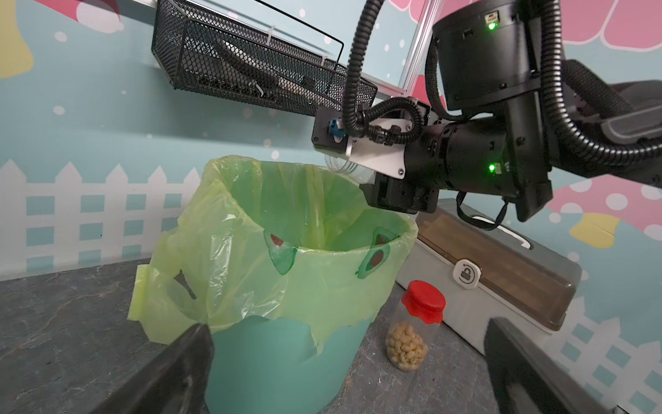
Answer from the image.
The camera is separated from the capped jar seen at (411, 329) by 0.474 metres.
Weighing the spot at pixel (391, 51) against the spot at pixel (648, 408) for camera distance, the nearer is the spot at pixel (648, 408).
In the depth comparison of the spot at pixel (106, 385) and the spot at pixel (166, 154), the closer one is the spot at pixel (106, 385).
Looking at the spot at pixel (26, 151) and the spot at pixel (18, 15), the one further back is the spot at pixel (26, 151).
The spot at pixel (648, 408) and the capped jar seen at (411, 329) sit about 0.513 metres from each other.
